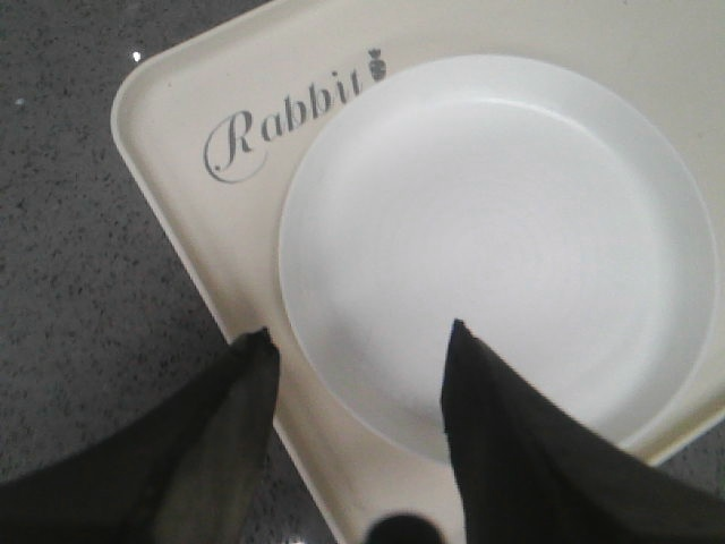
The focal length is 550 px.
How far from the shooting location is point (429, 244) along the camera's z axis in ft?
0.823

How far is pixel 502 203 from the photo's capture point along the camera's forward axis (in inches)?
10.13

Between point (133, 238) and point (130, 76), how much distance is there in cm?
7.3

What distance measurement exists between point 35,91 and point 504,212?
227 millimetres

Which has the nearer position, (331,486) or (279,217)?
(331,486)

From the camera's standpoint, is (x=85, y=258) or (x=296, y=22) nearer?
(x=85, y=258)

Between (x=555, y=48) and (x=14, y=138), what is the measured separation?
263 millimetres

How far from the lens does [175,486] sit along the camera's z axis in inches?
2.80

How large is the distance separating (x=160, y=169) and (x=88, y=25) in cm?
8.5

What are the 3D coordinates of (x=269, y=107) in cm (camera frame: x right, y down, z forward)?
(-4.5, -6.7, 26.5)

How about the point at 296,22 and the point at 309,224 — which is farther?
the point at 296,22

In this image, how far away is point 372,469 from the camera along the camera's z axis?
22.8 centimetres

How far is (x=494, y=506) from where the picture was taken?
0.092 metres

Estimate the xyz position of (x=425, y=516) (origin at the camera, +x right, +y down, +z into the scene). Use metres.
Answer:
(0.025, 0.108, 0.225)

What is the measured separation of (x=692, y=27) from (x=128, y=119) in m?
0.283

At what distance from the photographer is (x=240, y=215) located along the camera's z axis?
0.827 feet

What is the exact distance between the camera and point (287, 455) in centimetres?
22.9

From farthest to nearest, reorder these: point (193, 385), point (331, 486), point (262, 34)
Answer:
point (262, 34) → point (331, 486) → point (193, 385)

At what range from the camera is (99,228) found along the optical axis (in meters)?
0.249

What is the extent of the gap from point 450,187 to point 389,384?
94 millimetres

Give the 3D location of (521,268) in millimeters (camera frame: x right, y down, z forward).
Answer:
(71, 10, 250)

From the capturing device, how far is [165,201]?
0.814 feet

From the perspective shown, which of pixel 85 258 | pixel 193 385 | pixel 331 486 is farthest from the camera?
pixel 85 258
